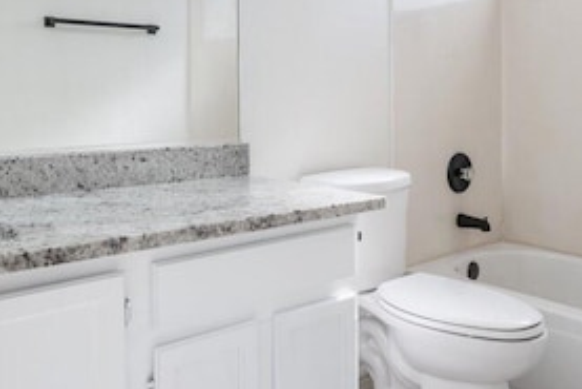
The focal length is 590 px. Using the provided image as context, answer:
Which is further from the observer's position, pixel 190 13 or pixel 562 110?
pixel 562 110

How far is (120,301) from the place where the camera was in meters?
1.18

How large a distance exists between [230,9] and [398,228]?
104 centimetres

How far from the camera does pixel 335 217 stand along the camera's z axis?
5.11 ft

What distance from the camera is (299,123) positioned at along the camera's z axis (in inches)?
87.1

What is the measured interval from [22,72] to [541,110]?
244cm

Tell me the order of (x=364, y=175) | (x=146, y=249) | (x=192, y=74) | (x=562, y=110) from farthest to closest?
(x=562, y=110) > (x=364, y=175) > (x=192, y=74) > (x=146, y=249)

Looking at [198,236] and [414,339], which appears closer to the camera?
[198,236]

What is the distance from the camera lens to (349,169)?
2.38 meters

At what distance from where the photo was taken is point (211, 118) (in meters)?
1.95

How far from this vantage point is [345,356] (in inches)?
64.0

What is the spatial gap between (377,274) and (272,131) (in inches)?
26.1

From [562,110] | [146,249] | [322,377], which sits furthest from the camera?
[562,110]

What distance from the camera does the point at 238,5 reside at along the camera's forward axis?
76.9 inches

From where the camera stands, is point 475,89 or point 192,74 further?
point 475,89

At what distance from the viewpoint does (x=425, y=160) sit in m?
2.74

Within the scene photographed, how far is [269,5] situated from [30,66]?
2.89 ft

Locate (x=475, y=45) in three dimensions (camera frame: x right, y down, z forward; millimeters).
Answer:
(901, -747, 2935)

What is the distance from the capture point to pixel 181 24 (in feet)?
6.03

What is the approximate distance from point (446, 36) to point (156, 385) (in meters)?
2.12

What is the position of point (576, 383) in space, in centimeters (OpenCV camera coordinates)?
(95, 61, 222)

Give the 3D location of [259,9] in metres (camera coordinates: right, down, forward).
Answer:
(-0.11, -0.66, 2.02)

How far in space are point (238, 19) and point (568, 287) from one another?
1.97 m
